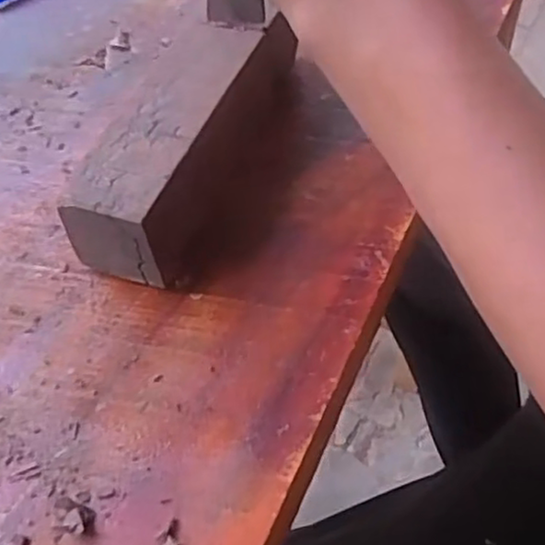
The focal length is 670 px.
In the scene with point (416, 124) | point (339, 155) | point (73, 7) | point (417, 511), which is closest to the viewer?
point (416, 124)

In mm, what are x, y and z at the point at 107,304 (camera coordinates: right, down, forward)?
(-62, 12, 249)

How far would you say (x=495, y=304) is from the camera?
0.212m

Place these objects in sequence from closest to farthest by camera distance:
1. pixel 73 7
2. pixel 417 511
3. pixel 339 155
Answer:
1. pixel 339 155
2. pixel 73 7
3. pixel 417 511

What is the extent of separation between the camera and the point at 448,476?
1.527ft

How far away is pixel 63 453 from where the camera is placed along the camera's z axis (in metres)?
0.212

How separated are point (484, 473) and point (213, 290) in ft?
0.957

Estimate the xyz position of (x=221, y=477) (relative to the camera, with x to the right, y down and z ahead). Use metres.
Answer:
(-0.016, 0.063, 0.203)

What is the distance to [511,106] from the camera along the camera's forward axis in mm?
204

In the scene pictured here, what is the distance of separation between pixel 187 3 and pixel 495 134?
240 millimetres

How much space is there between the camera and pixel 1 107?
334 mm

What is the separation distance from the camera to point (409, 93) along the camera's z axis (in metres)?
0.209

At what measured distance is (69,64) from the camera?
35.3cm

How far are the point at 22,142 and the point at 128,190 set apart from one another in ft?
0.378

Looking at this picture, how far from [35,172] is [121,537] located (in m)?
0.174

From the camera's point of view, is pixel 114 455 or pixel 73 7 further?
pixel 73 7

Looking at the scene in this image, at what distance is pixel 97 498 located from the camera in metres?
0.201

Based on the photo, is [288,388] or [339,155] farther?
[339,155]

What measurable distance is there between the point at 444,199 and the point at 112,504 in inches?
5.45

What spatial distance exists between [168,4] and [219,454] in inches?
10.92

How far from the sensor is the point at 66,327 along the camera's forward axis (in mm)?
244

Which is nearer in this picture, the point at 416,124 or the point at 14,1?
the point at 416,124

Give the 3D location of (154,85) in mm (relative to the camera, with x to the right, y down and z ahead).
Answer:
(-47, -73, 266)
